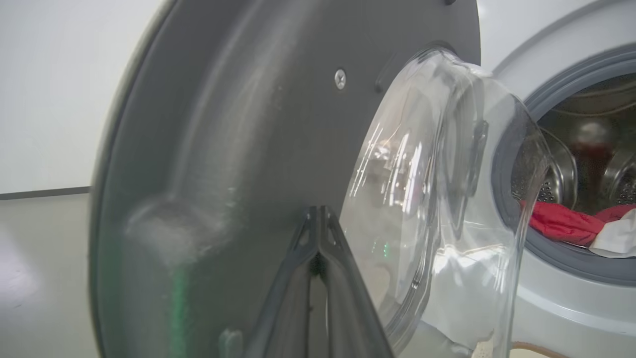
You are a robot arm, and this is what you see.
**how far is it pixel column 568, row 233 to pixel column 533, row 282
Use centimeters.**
My estimate is 10.5 centimeters.

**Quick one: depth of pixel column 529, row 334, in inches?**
Around 17.4 inches.

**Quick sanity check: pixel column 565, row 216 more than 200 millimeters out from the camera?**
yes

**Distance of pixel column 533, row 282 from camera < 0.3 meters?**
no

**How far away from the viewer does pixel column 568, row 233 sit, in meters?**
Looks like 0.403 meters.

